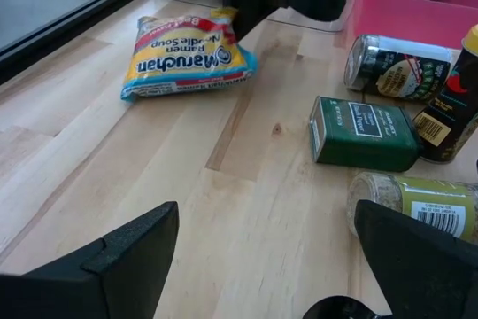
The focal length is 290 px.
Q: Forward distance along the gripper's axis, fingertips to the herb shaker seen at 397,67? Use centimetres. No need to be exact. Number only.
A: 21
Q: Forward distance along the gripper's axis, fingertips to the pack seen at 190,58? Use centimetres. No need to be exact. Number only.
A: 20
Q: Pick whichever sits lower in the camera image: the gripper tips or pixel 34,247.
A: Pixel 34,247.
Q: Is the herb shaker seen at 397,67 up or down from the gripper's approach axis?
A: up
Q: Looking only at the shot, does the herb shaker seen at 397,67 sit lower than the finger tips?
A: No.
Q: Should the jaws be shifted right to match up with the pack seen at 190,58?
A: No.
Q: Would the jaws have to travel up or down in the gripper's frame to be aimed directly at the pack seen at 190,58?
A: up
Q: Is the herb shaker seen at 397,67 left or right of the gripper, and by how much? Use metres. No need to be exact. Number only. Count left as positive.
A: -0.15
